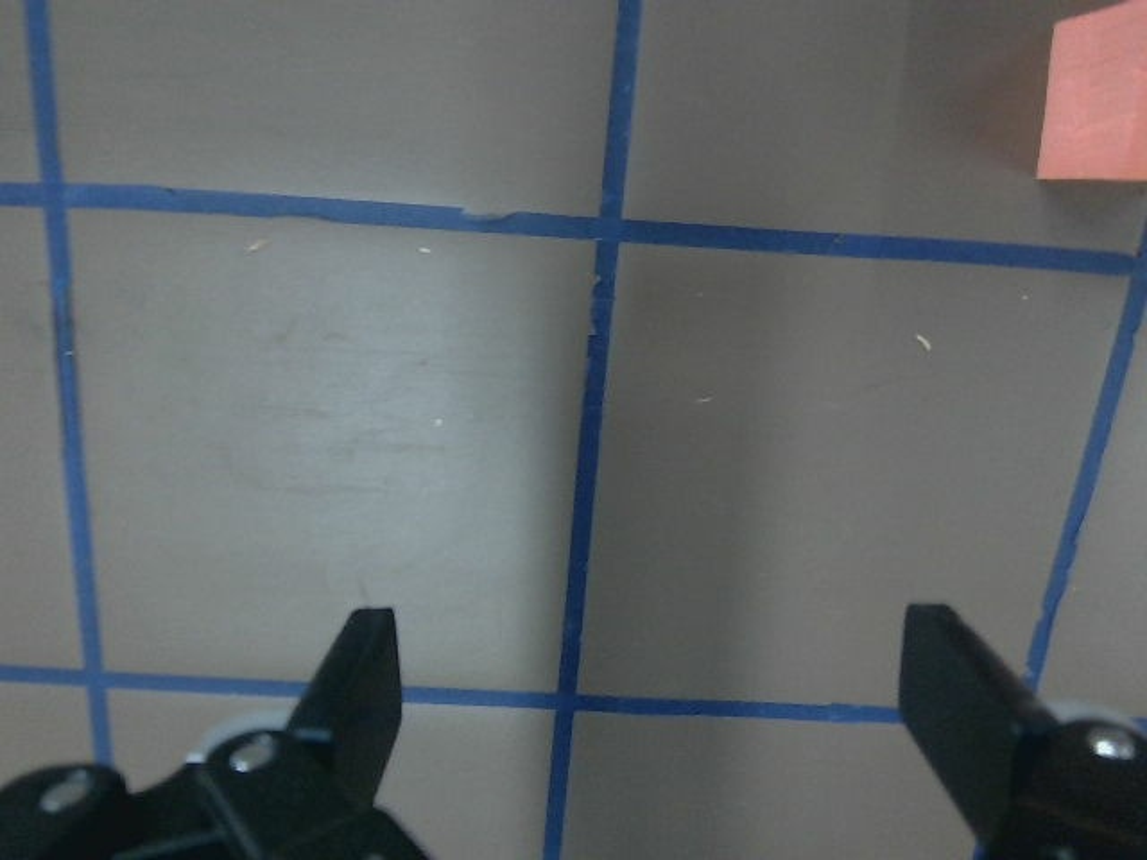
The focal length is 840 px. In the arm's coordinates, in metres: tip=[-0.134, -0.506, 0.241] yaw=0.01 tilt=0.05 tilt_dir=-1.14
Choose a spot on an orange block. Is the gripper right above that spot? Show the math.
Orange block: at (1097, 76)
Going straight down, the gripper lands at: (613, 385)
Gap right in the image ≈ 0.185 m
Gap up in the image ≈ 0.123 m
Image right, in the arm's axes = (cos(yaw), sin(yaw)) = (cos(0.01), sin(0.01)) = (1.000, 0.010)
Image up, in the arm's axes = (-sin(yaw), cos(yaw)) = (-0.010, 1.000)
Move = gap right * image right + gap up * image up = 0.185 * (1.000, 0.010) + 0.123 * (-0.010, 1.000) = (0.184, 0.125) m
Target = tip + move = (-0.134, -0.506) + (0.184, 0.125) = (0.050, -0.381) m
Length of the move = sqrt(0.184^2 + 0.125^2) = 0.222 m
Lined up (within 0.02 m)? 0.222 >= 0.02, so no
